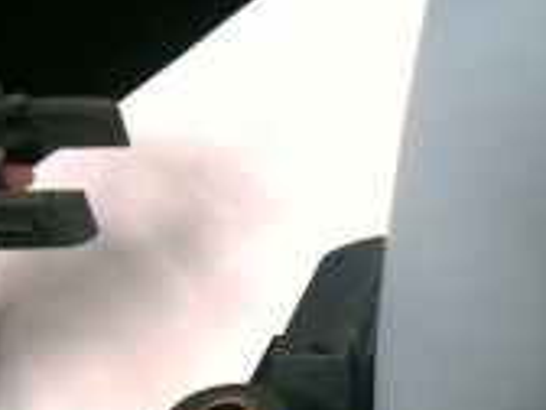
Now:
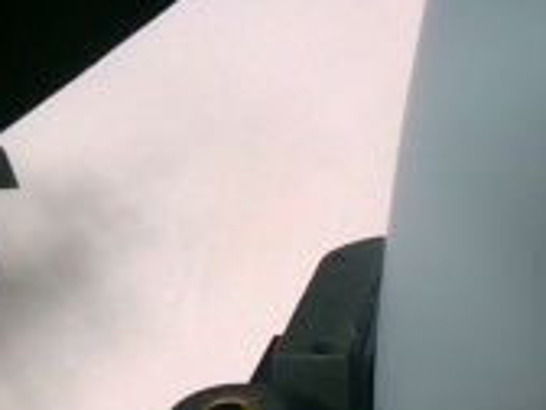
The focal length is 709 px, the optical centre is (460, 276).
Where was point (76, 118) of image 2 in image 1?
[186, 96]
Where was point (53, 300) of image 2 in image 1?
[162, 272]
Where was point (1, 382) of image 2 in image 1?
[111, 350]
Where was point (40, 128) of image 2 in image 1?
[152, 106]
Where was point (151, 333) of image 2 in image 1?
[259, 306]
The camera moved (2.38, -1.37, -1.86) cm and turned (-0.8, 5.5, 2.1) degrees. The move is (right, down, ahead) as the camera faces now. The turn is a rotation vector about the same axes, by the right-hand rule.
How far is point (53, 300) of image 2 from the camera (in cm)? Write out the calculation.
Match in image 1: (162, 272)
Lens distortion: small
With the camera's turn undone = (162, 272) rotated by (0.8, -5.5, -2.1) degrees = (78, 274)
Disparity in y = 274 - 300 = -26 px
Pixels from centre = 274 - 276 = -2 px
Depth = (focal length · move down - pixels from centre · move ahead) / disparity = (709 · (-1.37) - (-2) · (-1.86)) / (-26) = (-971.33 - 3.72) / (-26) = -975.05 / (-26) = 37.5 cm
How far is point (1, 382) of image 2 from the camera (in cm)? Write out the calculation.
Match in image 1: (111, 350)
Lens distortion: small
With the camera's turn undone = (111, 350) rotated by (0.8, -5.5, -2.1) degrees = (26, 358)
Disparity in x = 26 - 1 = 25 px
Pixels from centre = 26 - 460 = -434 px
Depth = (focal length · move right - pixels from centre · move ahead) / disparity = (709 · 2.38 - (-434) · (-1.86)) / 25 = (1687.42 - 807.24) / 25 = 880.18 / 25 = 35.2 cm
